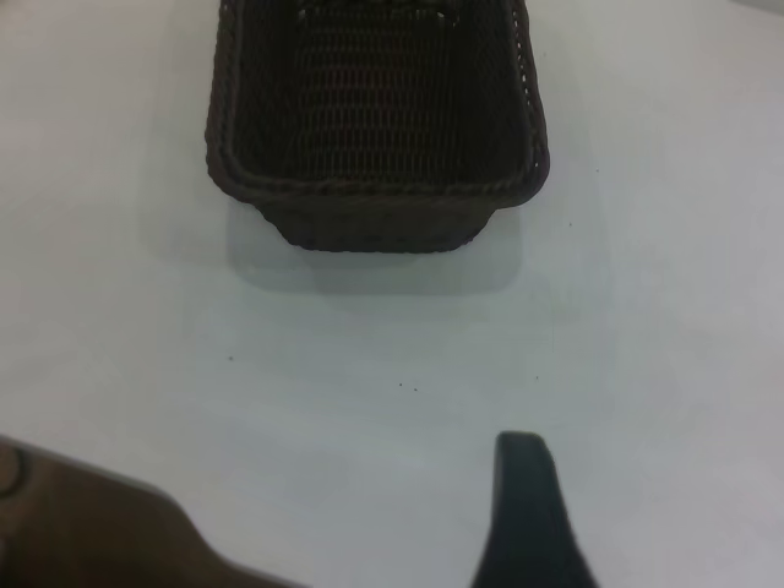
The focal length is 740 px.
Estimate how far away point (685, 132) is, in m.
0.59
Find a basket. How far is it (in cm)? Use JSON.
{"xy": [381, 123], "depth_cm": 56.4}
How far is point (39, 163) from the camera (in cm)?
52.5
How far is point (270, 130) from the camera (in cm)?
50.7
